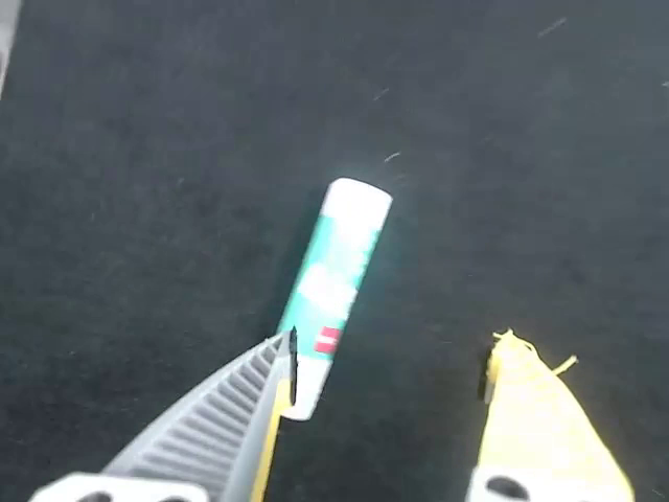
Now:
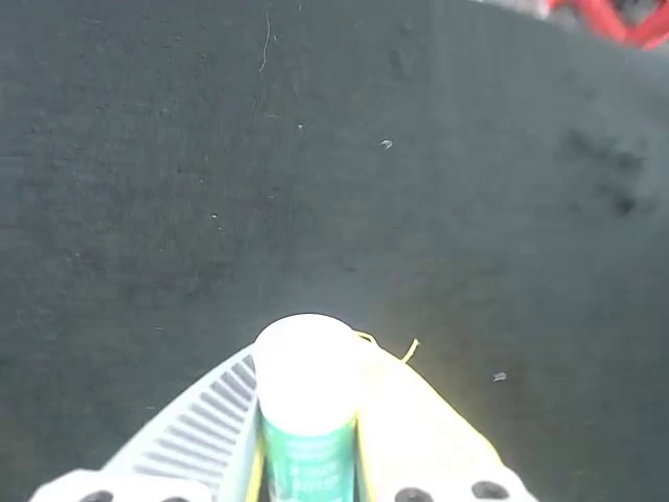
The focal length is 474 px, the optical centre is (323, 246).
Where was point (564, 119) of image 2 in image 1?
out of view
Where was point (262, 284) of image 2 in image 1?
[448, 266]
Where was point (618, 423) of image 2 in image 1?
out of view
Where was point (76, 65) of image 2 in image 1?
out of view
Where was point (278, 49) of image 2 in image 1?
out of view
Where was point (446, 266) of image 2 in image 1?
out of view
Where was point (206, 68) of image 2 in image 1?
out of view
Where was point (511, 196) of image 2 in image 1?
out of view
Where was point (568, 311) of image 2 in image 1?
out of view
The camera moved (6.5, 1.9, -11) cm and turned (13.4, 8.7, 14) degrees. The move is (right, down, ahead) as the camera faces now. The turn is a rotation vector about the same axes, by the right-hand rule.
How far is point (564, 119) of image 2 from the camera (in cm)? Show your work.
In image 1: out of view, so can't triangulate
Depth by eye ≈ 41.5 cm
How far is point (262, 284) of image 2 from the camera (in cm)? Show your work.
In image 1: (448, 266)
Lens distortion: small
With the camera's turn undone = (448, 266) rotated by (-13.4, -8.7, -14) degrees = (391, 354)
Parallax in x = 391 − 262 = 129 px
Pixels from centre = 391 − 323 = 68 px
Depth = (focal length × move right − pixels from centre × move ahead) ÷ parallax = (474 × 6.5 − 68 × (-11)) ÷ 129 = (3081 − (-748)) ÷ 129 = 3829 ÷ 129 = 29.7 cm
